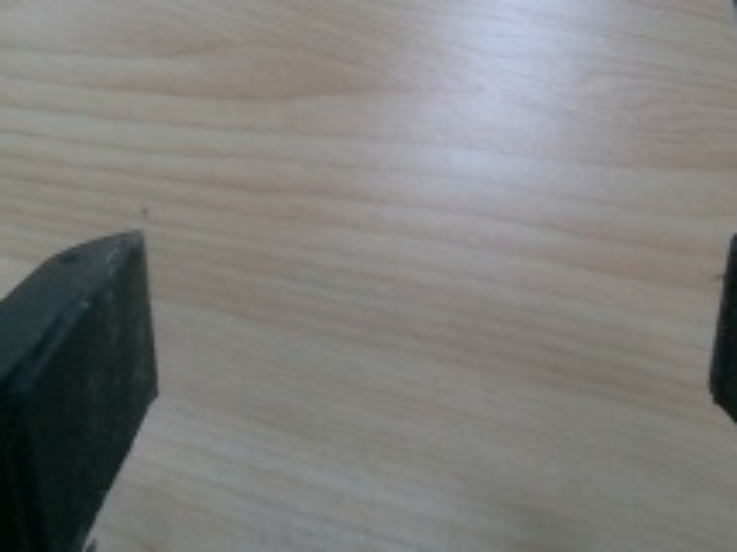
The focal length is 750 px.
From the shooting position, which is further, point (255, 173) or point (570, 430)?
point (255, 173)

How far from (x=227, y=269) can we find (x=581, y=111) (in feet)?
0.33

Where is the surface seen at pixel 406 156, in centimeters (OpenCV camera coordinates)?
(0.9, -2.8, 17.1)

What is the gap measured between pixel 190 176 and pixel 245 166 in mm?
12

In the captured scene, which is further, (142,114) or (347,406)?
(142,114)

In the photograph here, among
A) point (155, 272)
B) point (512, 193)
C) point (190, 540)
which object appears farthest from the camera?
point (512, 193)

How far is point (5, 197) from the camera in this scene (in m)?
0.15

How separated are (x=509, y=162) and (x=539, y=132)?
0.051ft

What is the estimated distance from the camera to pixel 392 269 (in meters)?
0.15

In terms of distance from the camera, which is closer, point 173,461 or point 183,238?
point 173,461

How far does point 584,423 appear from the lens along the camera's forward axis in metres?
0.13

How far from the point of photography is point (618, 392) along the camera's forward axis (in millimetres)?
137

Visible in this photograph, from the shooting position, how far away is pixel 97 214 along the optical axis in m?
0.15

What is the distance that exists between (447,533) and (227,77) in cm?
11.9

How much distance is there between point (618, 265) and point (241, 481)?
89 millimetres

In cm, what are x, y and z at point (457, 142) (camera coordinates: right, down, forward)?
(2.1, -3.2, 17.6)

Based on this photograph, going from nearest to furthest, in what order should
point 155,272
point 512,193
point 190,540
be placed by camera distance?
point 190,540, point 155,272, point 512,193

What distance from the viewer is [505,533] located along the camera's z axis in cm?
11.8

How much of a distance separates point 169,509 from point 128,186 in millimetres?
69

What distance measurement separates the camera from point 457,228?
158mm

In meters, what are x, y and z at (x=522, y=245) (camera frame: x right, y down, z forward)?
(0.033, -0.007, 0.157)

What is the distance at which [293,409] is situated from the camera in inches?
5.03

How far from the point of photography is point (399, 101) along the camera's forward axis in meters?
0.18
